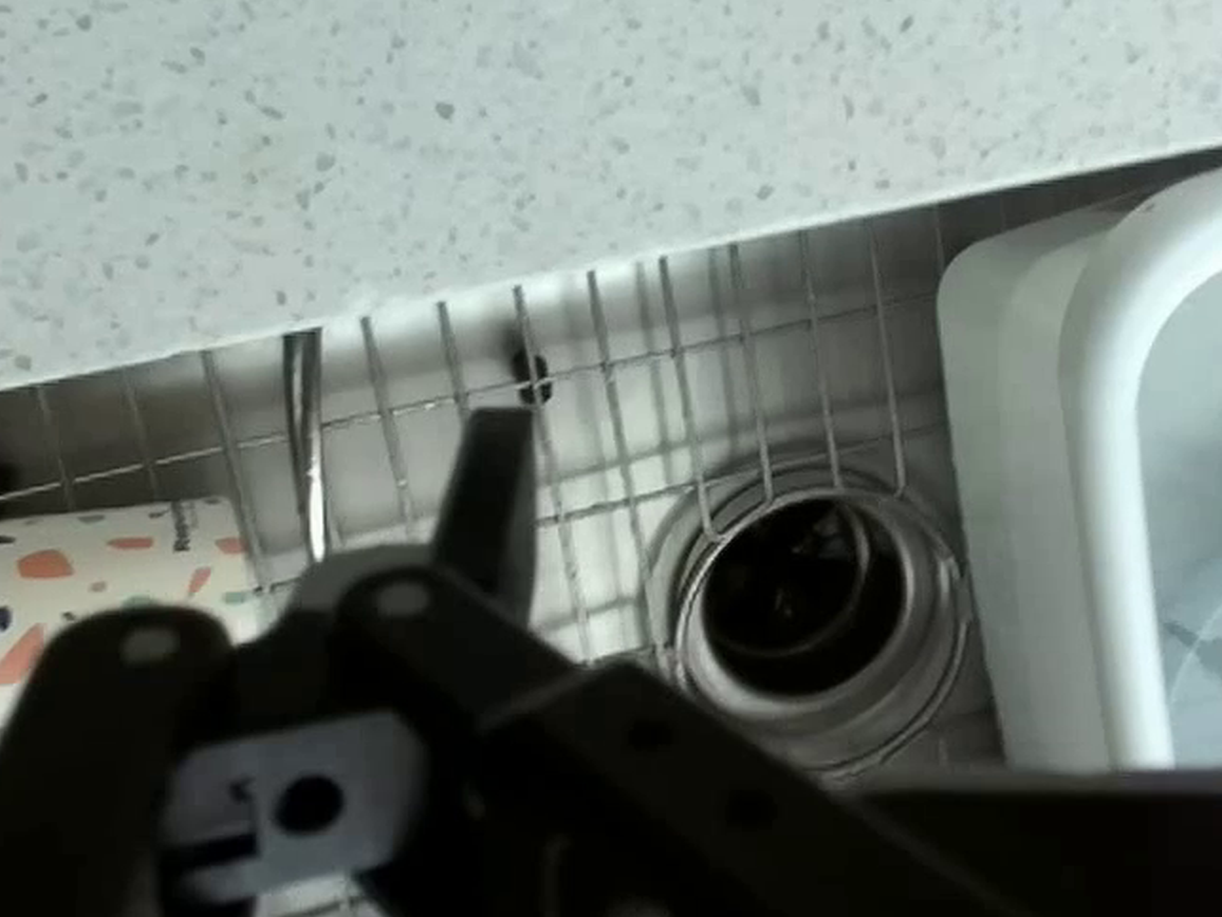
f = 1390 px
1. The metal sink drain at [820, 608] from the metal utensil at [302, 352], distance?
25.0 cm
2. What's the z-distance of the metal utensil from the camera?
46.6 cm
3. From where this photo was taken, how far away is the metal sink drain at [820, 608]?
58.6 cm
